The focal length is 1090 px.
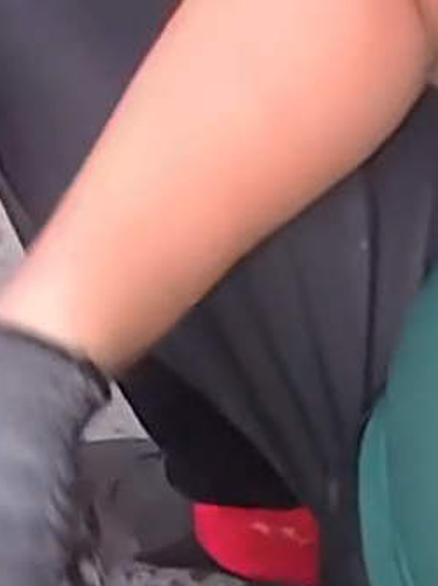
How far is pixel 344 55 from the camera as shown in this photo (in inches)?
16.68

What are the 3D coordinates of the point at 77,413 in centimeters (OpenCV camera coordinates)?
(-5.0, 4.3, 38.9)

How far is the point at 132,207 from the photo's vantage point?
40.7 cm

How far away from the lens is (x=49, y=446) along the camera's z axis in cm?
37.9

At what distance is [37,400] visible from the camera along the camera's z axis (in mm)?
380

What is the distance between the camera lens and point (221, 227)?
42.9 centimetres

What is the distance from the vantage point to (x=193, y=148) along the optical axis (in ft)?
1.345

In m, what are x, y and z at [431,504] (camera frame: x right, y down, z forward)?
(0.074, 0.073, 0.380)

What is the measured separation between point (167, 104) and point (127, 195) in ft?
0.131

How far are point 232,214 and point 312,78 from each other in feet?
0.200

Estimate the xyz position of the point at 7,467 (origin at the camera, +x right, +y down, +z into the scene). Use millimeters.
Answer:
(-72, 59, 370)

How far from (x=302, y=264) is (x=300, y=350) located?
0.172 feet

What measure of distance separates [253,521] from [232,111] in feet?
1.392

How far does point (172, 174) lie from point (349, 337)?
0.170m

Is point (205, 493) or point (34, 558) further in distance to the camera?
point (205, 493)

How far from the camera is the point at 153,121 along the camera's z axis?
41.5 centimetres

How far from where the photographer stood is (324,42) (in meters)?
0.421

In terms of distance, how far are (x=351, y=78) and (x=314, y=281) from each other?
13.3cm

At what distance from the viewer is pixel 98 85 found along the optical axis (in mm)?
592
